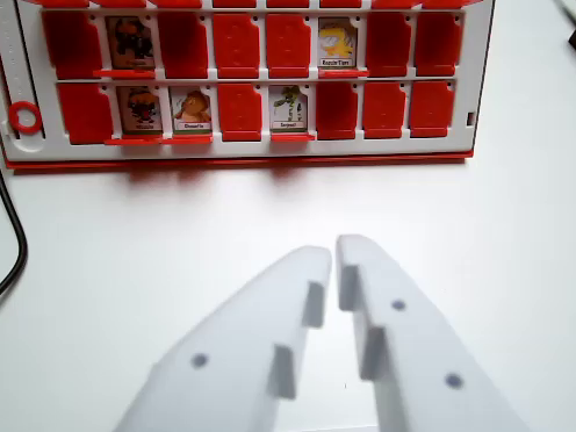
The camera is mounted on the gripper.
1. i need the depth for the surface at [85, 160]
a. 47.9 centimeters
b. 26.3 centimeters
c. 87.2 centimeters
b.
2. What's the z-distance of the surface at [286, 52] from the camera?
a. 24.9 centimeters
b. 11.3 centimeters
c. 5.2 centimeters
d. 2.4 centimeters
a.
3. please estimate depth for the surface at [573, 84]
a. 32.5 centimeters
b. 121.0 centimeters
c. 62.7 centimeters
d. 16.8 centimeters
a.
4. Compute the depth of the surface at [429, 168] in camera coordinates.
a. 28.4 centimeters
b. 9.4 centimeters
c. 16.4 centimeters
a.
